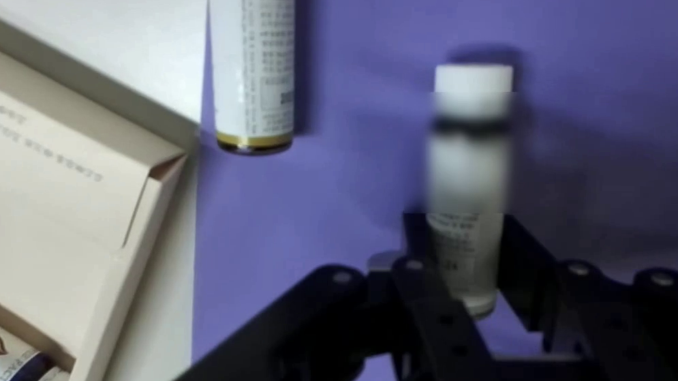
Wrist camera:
Query: Which of the white vial at (469, 174) and the purple mat at (356, 174) is the camera farther from?
Result: the purple mat
Query: Can you tell how far the pale wooden tray at (50, 139) is from the camera?
Result: 15.1 centimeters
Query: Who's closer to the camera, the point at (571, 363) or the point at (199, 333)?
Result: the point at (571, 363)
Query: How far off is the point at (19, 238) from whoever took this picture?
Result: 20.3 centimeters
Query: I need the actual distance from the white vial at (469, 174) to the pale wooden tray at (50, 139), not the on-screen one.
Result: 12.2 centimeters
